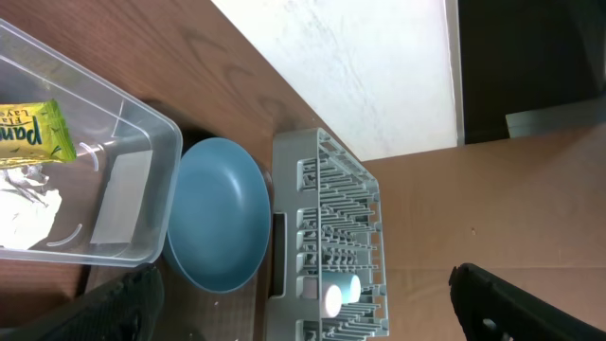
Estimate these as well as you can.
end effector approach offset of the green-yellow wrapper at x=34, y=135 (centimetres) = 15
lateral move to align with the green-yellow wrapper at x=34, y=135 (centimetres; positive means left) = 20
